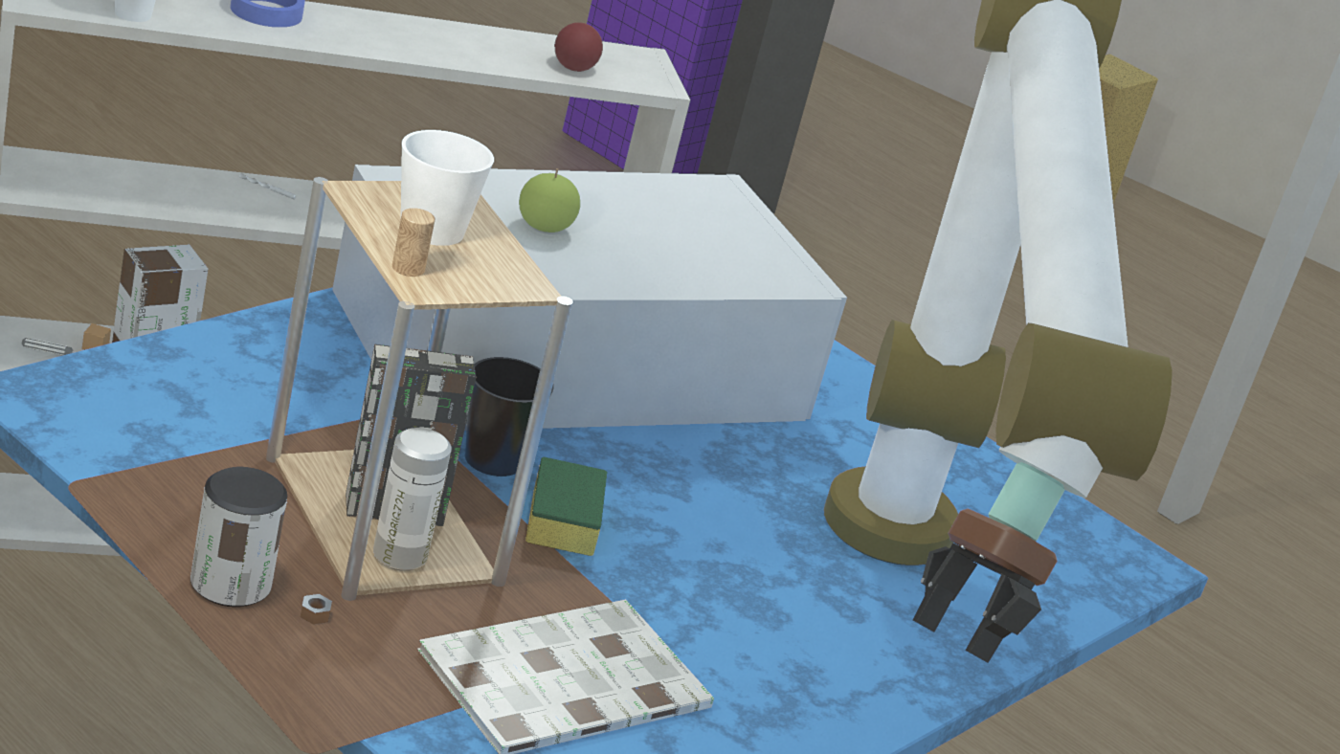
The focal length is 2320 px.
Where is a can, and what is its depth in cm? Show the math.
Location: (238, 536)
Edges: (227, 606), (250, 468)
Apparent size = √((250 − 227)² + (606 − 468)²) = 140 px
Physical size ≈ 12.7 cm
Depth = focal length × physical size / apparent size = 2320 × 12.7 / 140 = 210.5 cm
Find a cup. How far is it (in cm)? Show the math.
Location: (500, 414)
Edges: (482, 472), (509, 358)
Apparent size = √((509 − 482)² + (472 − 358)²) = 117 px
Physical size ≈ 12.3 cm
Depth = focal length × physical size / apparent size = 2320 × 12.3 / 117 = 243.9 cm
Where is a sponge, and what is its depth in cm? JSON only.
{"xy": [567, 506], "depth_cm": 231.5}
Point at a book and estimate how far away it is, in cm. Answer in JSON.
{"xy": [564, 676], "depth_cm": 212.0}
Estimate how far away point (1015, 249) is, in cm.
233.5
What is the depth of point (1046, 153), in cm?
209.7
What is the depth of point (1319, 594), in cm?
409.6
